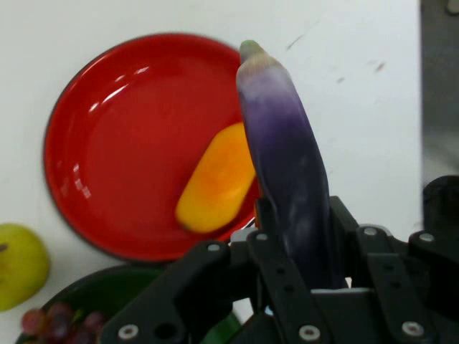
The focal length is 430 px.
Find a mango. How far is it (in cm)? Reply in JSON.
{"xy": [215, 183], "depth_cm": 39.8}
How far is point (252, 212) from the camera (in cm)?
41.1
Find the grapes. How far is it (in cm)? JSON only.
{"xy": [61, 322], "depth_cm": 36.5}
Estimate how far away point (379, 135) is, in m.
0.47
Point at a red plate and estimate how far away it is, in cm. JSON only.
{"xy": [107, 142], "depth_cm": 46.6}
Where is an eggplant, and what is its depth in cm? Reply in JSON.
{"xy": [287, 165], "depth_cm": 17.5}
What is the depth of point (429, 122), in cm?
107.5
